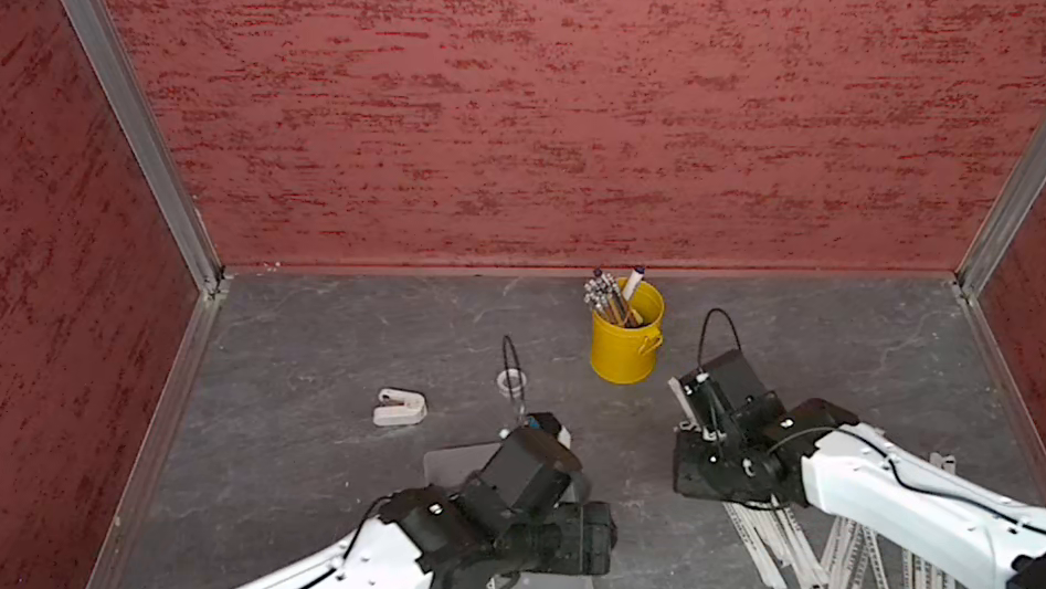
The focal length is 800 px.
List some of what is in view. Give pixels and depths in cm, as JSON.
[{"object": "yellow metal cup", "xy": [622, 353], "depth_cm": 105.3}, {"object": "white plastic clip", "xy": [395, 406], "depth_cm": 105.7}]
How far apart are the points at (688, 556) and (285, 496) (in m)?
0.497
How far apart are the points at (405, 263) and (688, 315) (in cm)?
44.9
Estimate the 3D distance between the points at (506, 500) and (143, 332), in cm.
72.1
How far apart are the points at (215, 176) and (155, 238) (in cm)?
12.2
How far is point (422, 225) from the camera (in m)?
1.209
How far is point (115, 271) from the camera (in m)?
1.021
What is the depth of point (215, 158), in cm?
111.2
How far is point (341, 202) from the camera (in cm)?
117.0
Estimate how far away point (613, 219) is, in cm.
119.8
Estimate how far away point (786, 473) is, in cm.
64.2
